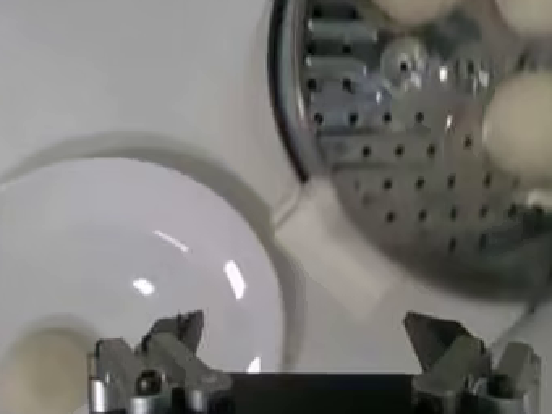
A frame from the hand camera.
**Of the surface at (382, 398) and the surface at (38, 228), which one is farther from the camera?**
the surface at (38, 228)

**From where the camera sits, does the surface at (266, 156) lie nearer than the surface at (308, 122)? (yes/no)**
no

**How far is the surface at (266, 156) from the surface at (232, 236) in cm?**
8.2cm

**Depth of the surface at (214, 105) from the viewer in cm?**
48.7cm

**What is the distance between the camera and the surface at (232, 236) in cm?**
49.0cm

